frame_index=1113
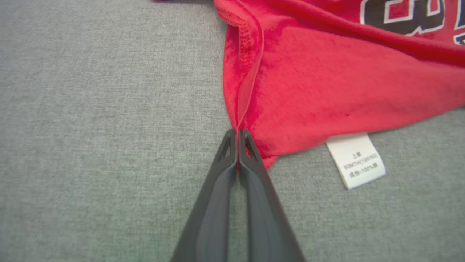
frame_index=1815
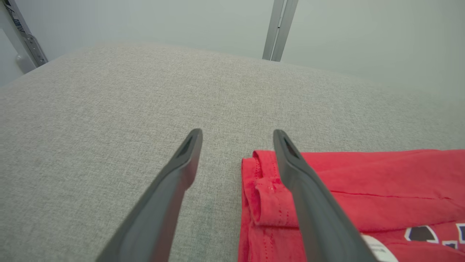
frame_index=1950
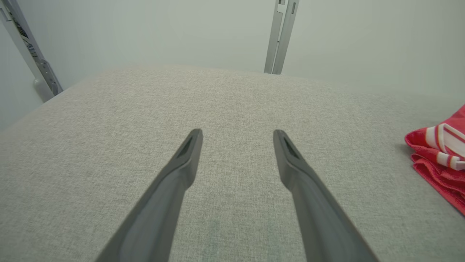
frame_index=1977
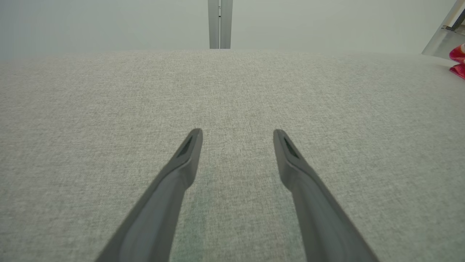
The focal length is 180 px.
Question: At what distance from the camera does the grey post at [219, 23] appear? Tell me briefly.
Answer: I'd say 58.9cm.

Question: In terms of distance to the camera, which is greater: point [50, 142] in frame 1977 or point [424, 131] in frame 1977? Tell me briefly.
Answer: Point [424, 131] in frame 1977 is the more distant one.

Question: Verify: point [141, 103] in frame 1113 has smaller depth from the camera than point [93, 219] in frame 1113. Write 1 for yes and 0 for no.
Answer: 0

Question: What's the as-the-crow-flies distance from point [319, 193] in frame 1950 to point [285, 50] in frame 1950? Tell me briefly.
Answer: About 74.1cm.

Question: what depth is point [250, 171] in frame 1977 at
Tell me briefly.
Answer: It's 12.8cm away.

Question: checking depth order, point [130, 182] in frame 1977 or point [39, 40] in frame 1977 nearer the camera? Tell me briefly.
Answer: Point [130, 182] in frame 1977.

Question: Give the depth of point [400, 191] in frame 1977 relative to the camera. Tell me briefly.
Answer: Roughly 12.3cm from the viewpoint.

